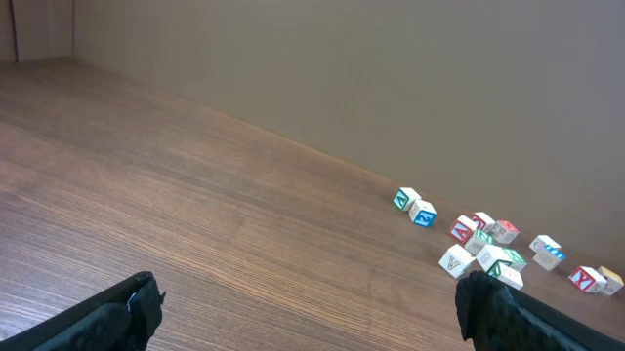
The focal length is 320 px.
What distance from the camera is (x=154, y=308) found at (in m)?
0.094

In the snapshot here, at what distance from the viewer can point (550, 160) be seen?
22.72 inches

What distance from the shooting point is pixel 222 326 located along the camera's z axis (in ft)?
0.863

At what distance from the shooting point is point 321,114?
1.997ft

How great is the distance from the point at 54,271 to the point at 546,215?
2.530ft

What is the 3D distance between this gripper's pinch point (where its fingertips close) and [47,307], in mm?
244

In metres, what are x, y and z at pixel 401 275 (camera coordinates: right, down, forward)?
(0.111, 0.124, 0.394)

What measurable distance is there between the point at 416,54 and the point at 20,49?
67.1 centimetres

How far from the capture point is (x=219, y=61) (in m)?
0.595

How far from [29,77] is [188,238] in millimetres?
429

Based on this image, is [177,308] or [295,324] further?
[295,324]

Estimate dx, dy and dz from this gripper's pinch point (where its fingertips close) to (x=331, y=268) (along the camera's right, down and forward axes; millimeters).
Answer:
(22, 73, 269)

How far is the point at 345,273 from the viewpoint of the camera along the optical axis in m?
0.364

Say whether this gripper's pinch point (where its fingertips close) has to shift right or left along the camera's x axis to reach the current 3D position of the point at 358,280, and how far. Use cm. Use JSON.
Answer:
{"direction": "right", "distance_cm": 5.3}

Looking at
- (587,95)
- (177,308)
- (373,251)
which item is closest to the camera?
(177,308)

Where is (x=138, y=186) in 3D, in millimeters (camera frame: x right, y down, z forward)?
(-206, 12, 371)

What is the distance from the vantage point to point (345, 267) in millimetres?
374

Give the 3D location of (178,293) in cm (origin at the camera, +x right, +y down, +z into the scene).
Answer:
(-11.7, 10.3, 27.4)

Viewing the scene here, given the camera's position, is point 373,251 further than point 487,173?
No

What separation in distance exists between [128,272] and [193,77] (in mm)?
445

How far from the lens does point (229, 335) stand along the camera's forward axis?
25.8 cm

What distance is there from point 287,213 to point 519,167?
45.9 cm

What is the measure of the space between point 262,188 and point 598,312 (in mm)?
536

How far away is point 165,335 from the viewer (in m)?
0.241

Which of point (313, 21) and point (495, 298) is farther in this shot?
point (313, 21)

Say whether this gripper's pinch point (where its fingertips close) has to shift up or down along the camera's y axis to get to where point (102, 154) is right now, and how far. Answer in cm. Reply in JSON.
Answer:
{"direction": "up", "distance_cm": 6.1}

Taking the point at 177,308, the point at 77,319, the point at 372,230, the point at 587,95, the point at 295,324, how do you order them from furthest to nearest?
the point at 587,95, the point at 372,230, the point at 295,324, the point at 177,308, the point at 77,319
